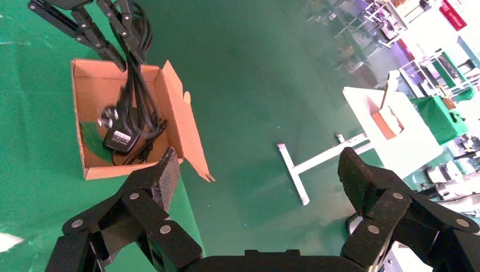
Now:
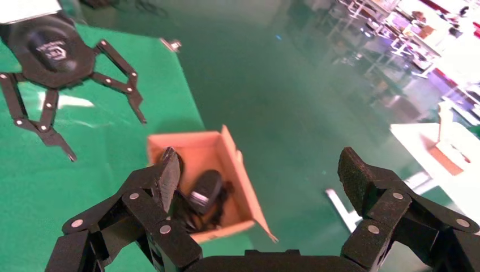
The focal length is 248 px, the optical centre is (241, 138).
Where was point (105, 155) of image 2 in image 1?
[16, 78]
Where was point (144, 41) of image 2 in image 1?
out of view
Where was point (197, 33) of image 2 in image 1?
out of view
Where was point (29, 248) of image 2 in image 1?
out of view
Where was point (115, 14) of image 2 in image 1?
out of view
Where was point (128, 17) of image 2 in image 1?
out of view
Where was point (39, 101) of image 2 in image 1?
out of view
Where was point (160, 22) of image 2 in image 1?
out of view
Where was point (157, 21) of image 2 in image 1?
out of view
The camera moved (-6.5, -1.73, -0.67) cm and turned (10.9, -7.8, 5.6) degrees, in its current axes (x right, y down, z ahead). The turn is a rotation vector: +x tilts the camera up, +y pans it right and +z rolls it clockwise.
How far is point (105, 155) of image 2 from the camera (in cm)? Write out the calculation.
Same point in image 1: (16, 78)
Lens distortion: small
Without the rotation = (16, 78) rotated by (-10.9, 7.8, -5.6) degrees = (72, 148)
Parallax in x = 72 − 105 = -33 px
Pixels from centre = 72 − 241 = -169 px
Depth = (focal length × move right − pixels from centre × move ahead) / parallax = (248 × (-6.5) − (-169) × (-0.67)) / (-33) = (-1612 − 113.23) / (-33) = -1725.23 / (-33) = 52.3 cm
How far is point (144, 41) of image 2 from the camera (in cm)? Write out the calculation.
Same point in image 1: out of view, so can't triangulate
Depth ≈ 86.1 cm
